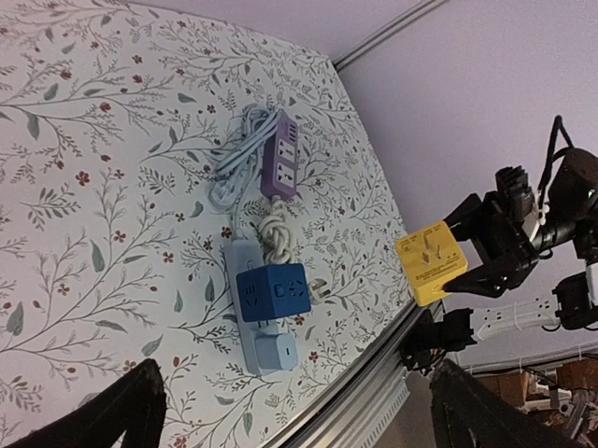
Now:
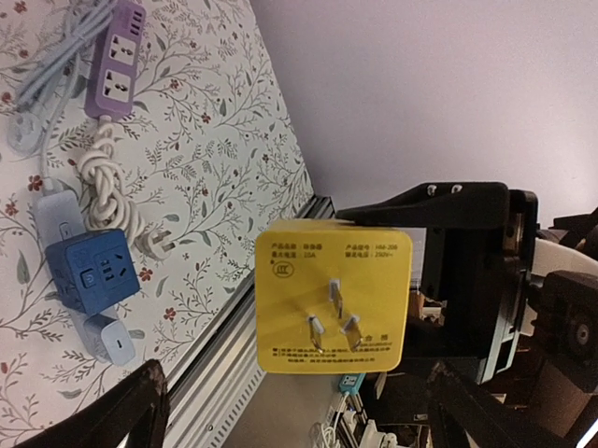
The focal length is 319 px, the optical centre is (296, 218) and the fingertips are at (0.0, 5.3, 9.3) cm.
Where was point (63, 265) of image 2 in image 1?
[259, 280]
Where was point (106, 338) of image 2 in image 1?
[279, 344]
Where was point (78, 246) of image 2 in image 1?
[274, 267]
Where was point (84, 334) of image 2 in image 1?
[252, 349]
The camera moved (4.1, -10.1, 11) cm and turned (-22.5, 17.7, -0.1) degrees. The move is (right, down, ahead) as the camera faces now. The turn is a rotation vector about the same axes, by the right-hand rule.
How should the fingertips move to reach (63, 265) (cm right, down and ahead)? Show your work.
In image 1: (259, 280)
Lens distortion: too large to triangulate
Depth by eye ≈ 20.1 cm
Right of the camera ≈ -18.2 cm
Down from the camera ≈ 3.6 cm
Offset = (right, down, depth) - fingertips = (-18.2, 3.6, 20.1) - (0.0, 5.3, 9.3) = (-18.2, -1.7, 10.8) cm
Would closing now pinch that exact spot? no
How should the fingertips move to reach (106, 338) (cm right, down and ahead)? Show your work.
In image 1: (279, 344)
Lens distortion: too large to triangulate
Depth by eye ≈ 23.1 cm
Right of the camera ≈ -16.5 cm
Down from the camera ≈ 10.4 cm
Offset = (right, down, depth) - fingertips = (-16.5, 10.4, 23.1) - (0.0, 5.3, 9.3) = (-16.5, 5.1, 13.8) cm
Would closing now pinch that exact spot? no
